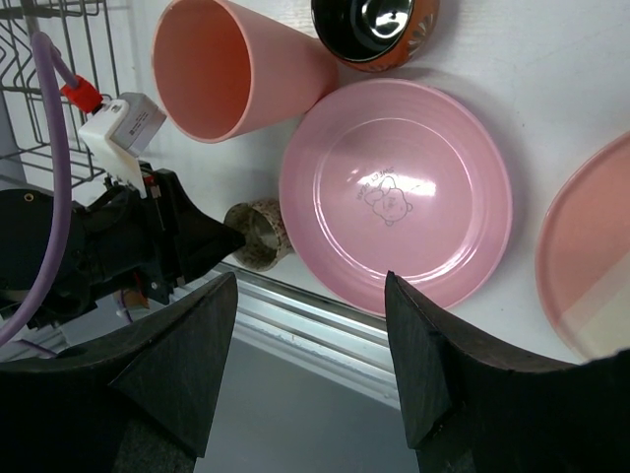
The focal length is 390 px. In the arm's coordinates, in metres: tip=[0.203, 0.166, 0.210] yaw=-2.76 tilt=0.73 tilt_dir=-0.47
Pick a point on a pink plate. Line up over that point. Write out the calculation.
Pink plate: pixel (395, 184)
Spot straight below the gripper: (443, 183)
Offset right in the image ≈ -0.041 m
Offset up in the image ≈ -0.005 m
Image right, in the arm's axes = (cos(yaw), sin(yaw)) = (cos(-2.76), sin(-2.76)) = (-0.928, -0.372)
Image up, in the arm's axes = (-sin(yaw), cos(yaw)) = (0.372, -0.928)
Move = offset right × image right + offset up × image up = -0.041 × (-0.928, -0.372) + (-0.005) × (0.372, -0.928) = (0.036, 0.020) m
Goal = tip + move = (0.203, 0.166) + (0.036, 0.020) = (0.239, 0.186) m
Length of the move = √(0.036² + 0.020²) = 0.041 m
Lined up before moving (within 0.02 m)? 0.041 ≥ 0.02, so no
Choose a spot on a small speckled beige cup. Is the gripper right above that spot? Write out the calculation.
Small speckled beige cup: pixel (261, 255)
Spot straight below the gripper: (443, 183)
Offset right in the image ≈ -0.180 m
Offset up in the image ≈ -0.095 m
Image right, in the arm's axes = (cos(yaw), sin(yaw)) = (cos(-2.76), sin(-2.76)) = (-0.928, -0.372)
Image up, in the arm's axes = (-sin(yaw), cos(yaw)) = (0.372, -0.928)
Move = offset right × image right + offset up × image up = -0.180 × (-0.928, -0.372) + (-0.095) × (0.372, -0.928) = (0.132, 0.155) m
Goal = tip + move = (0.203, 0.166) + (0.132, 0.155) = (0.335, 0.321) m
Length of the move = √(0.132² + 0.155²) = 0.204 m
Lined up (within 0.02 m)? 0.204 ≥ 0.02, so no
